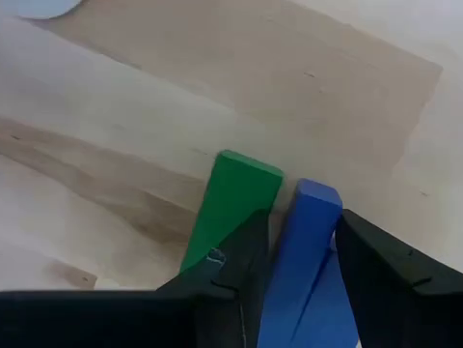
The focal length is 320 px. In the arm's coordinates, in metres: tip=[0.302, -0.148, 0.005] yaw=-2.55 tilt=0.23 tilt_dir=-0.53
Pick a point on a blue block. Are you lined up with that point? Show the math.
Blue block: at (304, 227)
Going straight down, the gripper lands at: (309, 225)
Error right in the picture ≈ -0.002 m
Error up in the picture ≈ 0.001 m
Picture right, in the arm's axes = (cos(yaw), sin(yaw)) = (cos(-2.55), sin(-2.55)) = (-0.830, -0.558)
Picture up, in the arm's axes = (-sin(yaw), cos(yaw)) = (0.558, -0.830)
Move = error right × picture right + error up × picture up = -0.002 × (-0.830, -0.558) + 0.001 × (0.558, -0.830) = (0.002, 0.000) m
Goal = tip + move = (0.302, -0.148) + (0.002, 0.000) = (0.304, -0.148) m
Distance to move = √(0.002² + 0.000²) = 0.002 m
Lined up (within 0.02 m)? 0.002 < 0.02, so yes
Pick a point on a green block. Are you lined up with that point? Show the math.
Green block: at (237, 197)
Going straight down, the gripper lands at: (309, 225)
Error right in the picture ≈ -0.026 m
Error up in the picture ≈ 0.008 m
Picture right, in the arm's axes = (cos(yaw), sin(yaw)) = (cos(-2.55), sin(-2.55)) = (-0.830, -0.558)
Picture up, in the arm's axes = (-sin(yaw), cos(yaw)) = (0.558, -0.830)
Move = error right × picture right + error up × picture up = -0.026 × (-0.830, -0.558) + 0.008 × (0.558, -0.830) = (0.026, 0.008) m
Goal = tip + move = (0.302, -0.148) + (0.026, 0.008) = (0.328, -0.140) m
Distance to move = √(0.026² + 0.008²) = 0.027 m
Lined up (within 0.02 m)? 0.027 ≥ 0.02, so no
